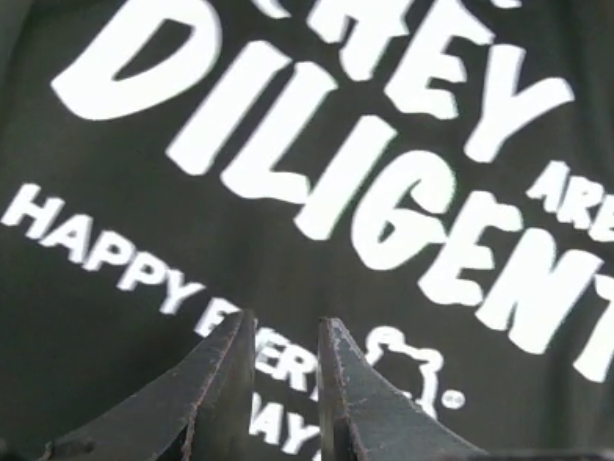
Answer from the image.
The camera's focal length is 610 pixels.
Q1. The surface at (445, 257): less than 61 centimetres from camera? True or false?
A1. true

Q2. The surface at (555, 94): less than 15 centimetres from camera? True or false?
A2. false

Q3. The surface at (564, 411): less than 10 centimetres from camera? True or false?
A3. false

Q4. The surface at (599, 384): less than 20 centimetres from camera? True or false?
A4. false

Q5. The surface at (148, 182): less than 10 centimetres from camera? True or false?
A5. false

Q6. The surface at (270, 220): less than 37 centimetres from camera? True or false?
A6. true

